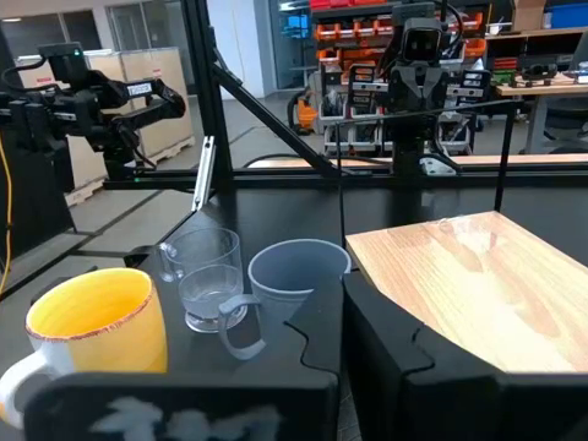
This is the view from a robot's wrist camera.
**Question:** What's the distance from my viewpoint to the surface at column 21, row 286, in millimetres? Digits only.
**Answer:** 2183

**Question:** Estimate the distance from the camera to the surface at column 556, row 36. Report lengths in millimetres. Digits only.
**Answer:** 3269

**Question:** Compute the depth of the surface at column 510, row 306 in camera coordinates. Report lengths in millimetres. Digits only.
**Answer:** 322

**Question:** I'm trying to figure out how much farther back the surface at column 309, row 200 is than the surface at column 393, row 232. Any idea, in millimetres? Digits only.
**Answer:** 225

